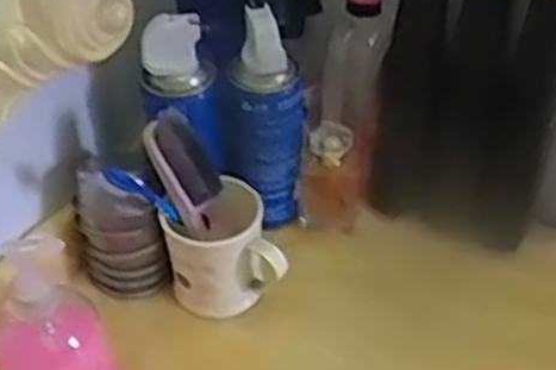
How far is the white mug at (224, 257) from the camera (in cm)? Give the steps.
Edge pixels: (222, 176), (268, 285)
Real span ≈ 10.1 cm
Apparent span = √((268 - 222)² + (285 - 176)²) = 118 px
Focal length ≈ 870 px
Depth = focal length · real span / apparent span = 870 · 10.1 / 118 = 74.5 cm
